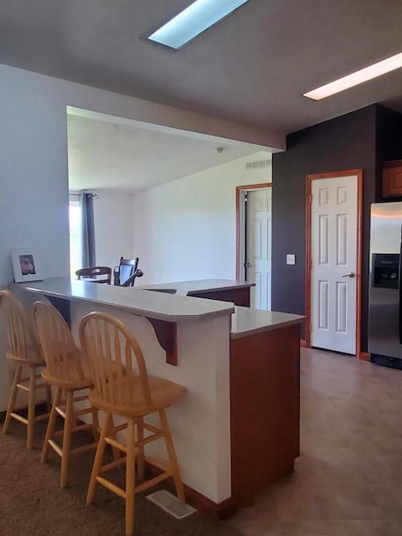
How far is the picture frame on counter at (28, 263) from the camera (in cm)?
310.0
